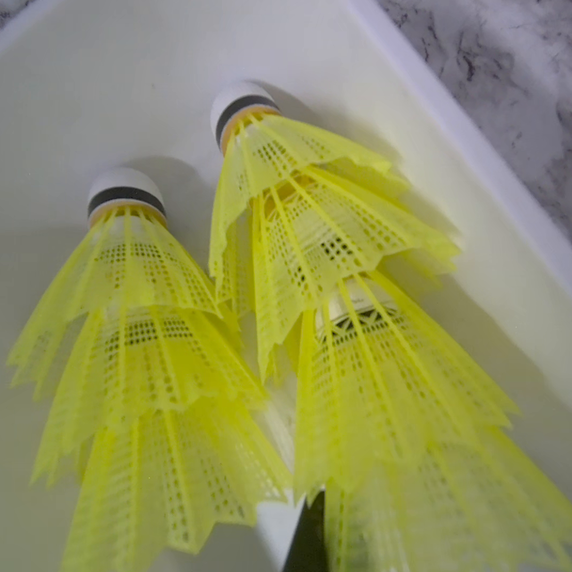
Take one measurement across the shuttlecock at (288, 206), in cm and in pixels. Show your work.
True size ≈ 5.5 cm
Opposite edges: (209, 254), (377, 154)
Apparent size = √((377 − 209)² + (254 − 154)²) = 196 px
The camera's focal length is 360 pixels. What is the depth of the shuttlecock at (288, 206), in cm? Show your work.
Depth = focal length × true size ÷ apparent size = 360 × 5.5 ÷ 196 = 10.1 cm
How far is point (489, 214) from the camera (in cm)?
7.1
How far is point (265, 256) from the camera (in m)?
0.098
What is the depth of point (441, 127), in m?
0.070
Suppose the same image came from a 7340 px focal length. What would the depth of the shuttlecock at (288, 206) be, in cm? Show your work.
Depth = focal length × true size ÷ apparent size = 7340 × 5.5 ÷ 196 = 206.0 cm
